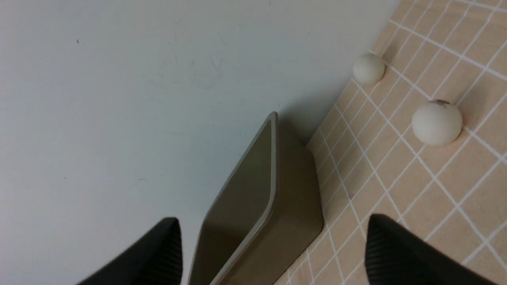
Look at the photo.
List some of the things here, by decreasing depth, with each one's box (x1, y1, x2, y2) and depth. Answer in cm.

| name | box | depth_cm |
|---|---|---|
| white round object | [353, 53, 385, 84] | 46.3 |
| white round object | [412, 100, 463, 146] | 29.9 |

